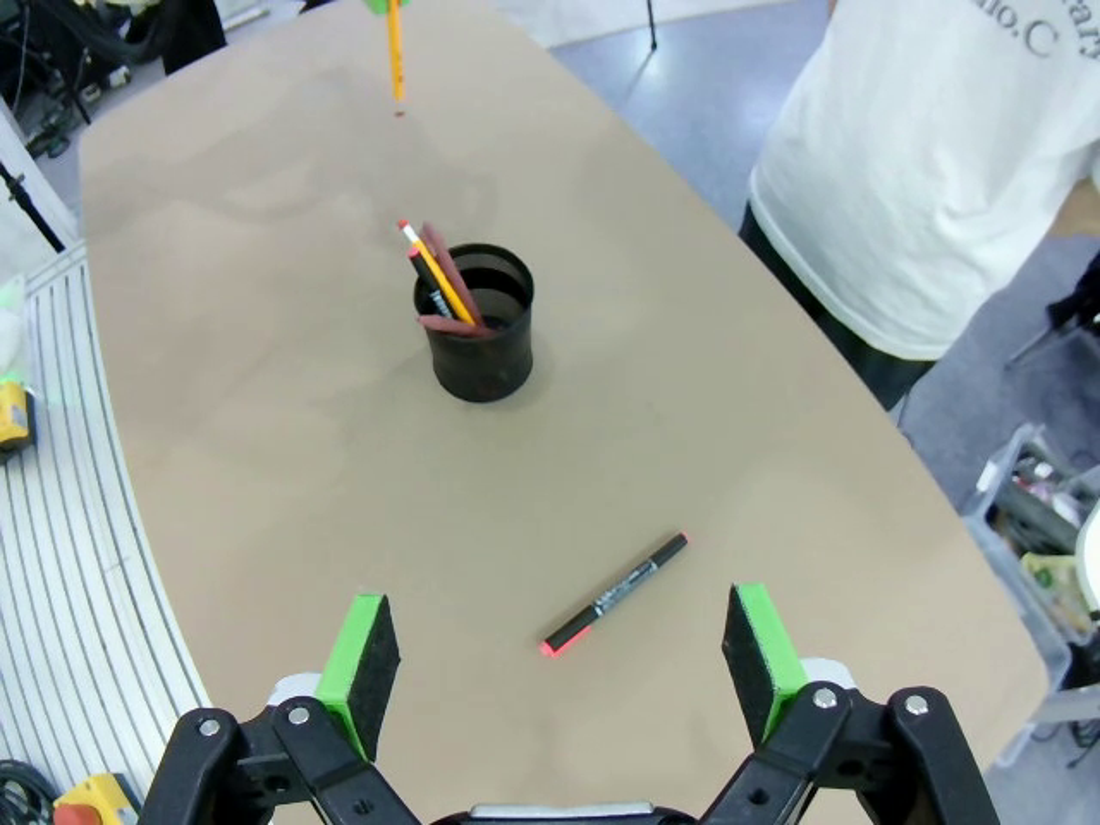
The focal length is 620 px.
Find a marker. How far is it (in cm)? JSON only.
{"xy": [578, 626], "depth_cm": 42.0}
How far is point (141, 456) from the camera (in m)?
0.463
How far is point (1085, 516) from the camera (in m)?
1.148
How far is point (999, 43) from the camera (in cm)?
34.7
